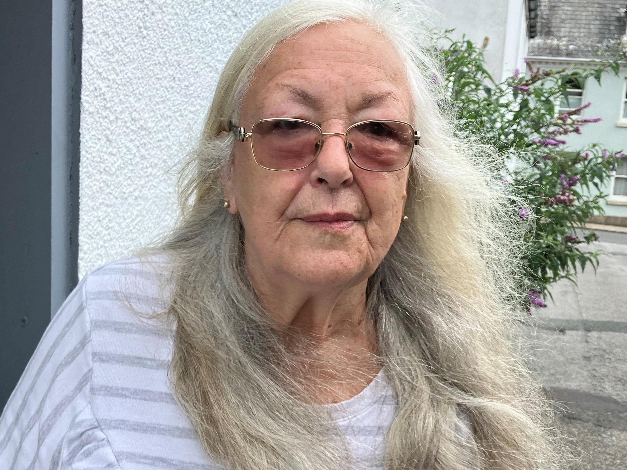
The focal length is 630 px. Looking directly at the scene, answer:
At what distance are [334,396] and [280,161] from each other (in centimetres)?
51

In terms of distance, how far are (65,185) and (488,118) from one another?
228cm

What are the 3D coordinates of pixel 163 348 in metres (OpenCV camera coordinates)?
(-0.31, 0.23, 1.31)

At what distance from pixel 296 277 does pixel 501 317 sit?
72 centimetres

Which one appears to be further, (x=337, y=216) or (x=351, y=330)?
(x=351, y=330)

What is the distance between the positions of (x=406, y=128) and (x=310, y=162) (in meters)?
0.23

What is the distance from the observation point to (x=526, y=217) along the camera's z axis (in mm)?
2818

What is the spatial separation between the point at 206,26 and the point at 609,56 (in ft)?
13.2

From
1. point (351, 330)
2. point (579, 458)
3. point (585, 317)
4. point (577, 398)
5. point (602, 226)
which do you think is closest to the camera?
point (351, 330)

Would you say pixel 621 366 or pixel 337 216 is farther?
pixel 621 366

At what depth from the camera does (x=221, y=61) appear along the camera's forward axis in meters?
3.12

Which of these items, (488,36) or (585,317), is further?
(585,317)

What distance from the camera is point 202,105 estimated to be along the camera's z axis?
9.88ft

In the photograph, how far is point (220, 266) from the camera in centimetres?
144

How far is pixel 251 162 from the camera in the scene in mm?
1302

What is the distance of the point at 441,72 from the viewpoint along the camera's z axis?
6.48ft

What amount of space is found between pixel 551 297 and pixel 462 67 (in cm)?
144

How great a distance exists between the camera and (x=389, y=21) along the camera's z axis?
4.56 feet

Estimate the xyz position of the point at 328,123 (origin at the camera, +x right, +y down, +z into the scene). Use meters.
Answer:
(0.03, -0.22, 1.25)

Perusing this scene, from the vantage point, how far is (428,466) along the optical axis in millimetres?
1309

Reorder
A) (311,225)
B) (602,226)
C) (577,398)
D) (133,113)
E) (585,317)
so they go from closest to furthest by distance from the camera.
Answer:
1. (311,225)
2. (133,113)
3. (577,398)
4. (585,317)
5. (602,226)

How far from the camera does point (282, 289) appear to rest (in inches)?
53.4

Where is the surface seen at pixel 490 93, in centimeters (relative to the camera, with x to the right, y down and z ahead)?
(103, -83, 369)
